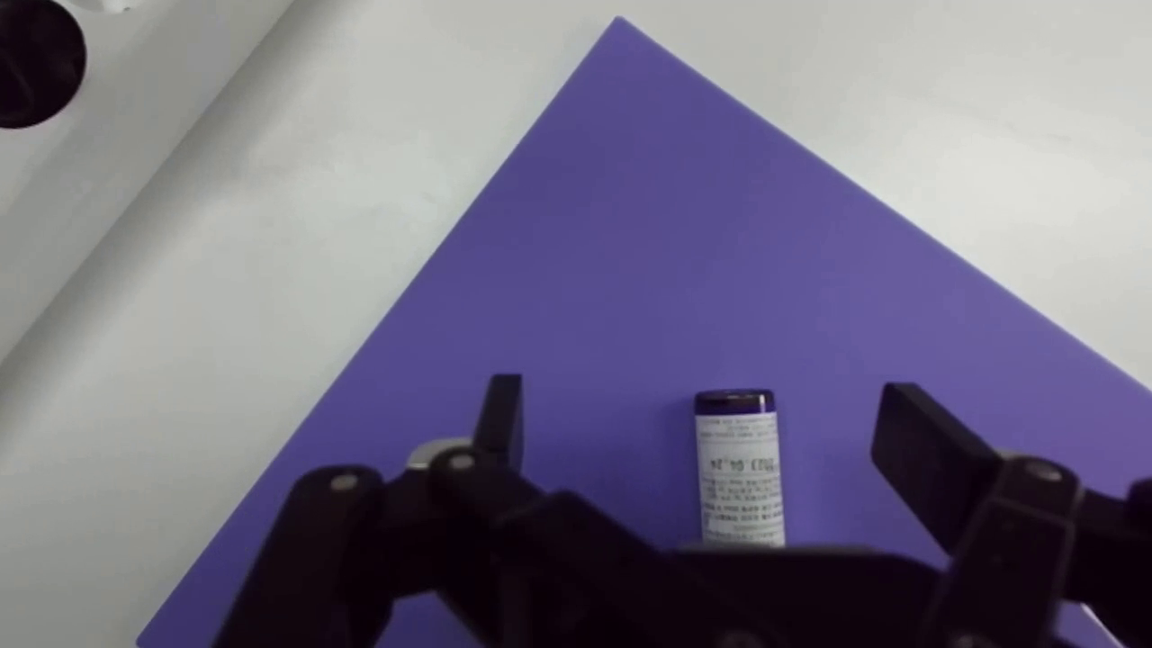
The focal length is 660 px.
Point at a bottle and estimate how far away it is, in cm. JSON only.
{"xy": [741, 476], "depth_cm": 18.8}
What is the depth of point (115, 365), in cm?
22.1
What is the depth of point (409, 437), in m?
0.215
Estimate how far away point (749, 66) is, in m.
0.226
